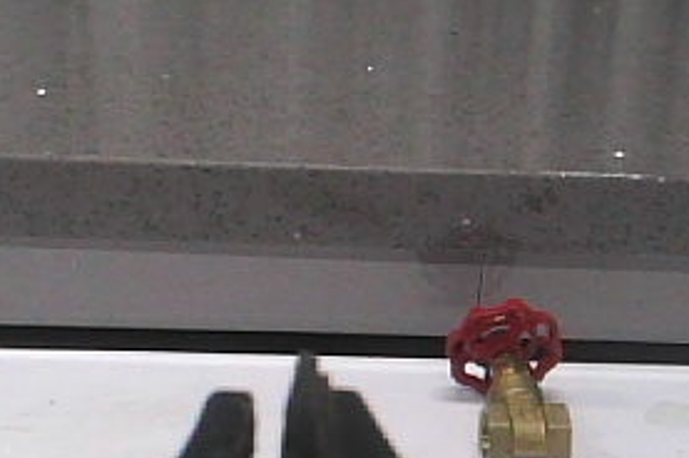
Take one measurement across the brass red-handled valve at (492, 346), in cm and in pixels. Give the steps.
Physical size: about 5.0 cm
Edge pixels: (448, 357), (559, 331)
Size in the image = sqrt((559 - 448)^2 + (357 - 331)^2) = 114 px
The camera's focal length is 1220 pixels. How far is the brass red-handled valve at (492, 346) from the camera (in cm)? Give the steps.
Depth = focal length * physical size / size in the image = 1220 * 5.0 / 114 = 53.5 cm
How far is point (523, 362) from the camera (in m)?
0.534
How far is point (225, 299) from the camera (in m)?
0.588
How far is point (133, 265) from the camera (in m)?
0.578
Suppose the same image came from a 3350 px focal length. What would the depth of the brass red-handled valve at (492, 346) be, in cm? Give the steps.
Depth = focal length * physical size / size in the image = 3350 * 5.0 / 114 = 146.9 cm
